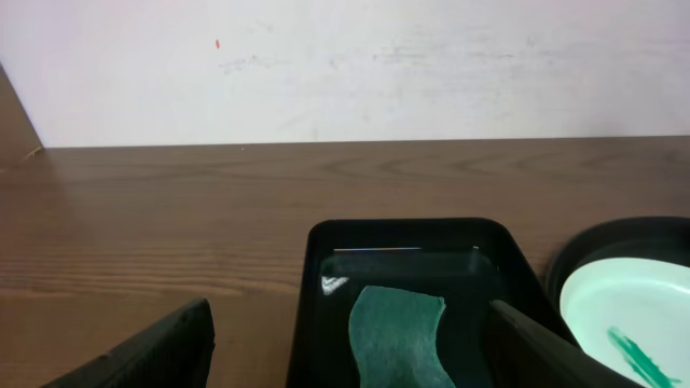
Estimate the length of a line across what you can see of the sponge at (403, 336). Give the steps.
Actual size ≈ 6.1 cm
Opposite edges: (349, 336), (436, 336)
Apparent size = 436 - 349 = 87 px
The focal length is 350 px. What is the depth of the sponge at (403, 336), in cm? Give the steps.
Distance = focal length × actual size / apparent size = 350 × 6.1 / 87 = 24.5 cm
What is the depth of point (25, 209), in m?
0.46
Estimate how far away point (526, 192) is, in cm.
46.4
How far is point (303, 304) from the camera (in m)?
0.27
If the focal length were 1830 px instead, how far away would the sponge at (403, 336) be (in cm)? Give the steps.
Distance = focal length × actual size / apparent size = 1830 × 6.1 / 87 = 128.3 cm
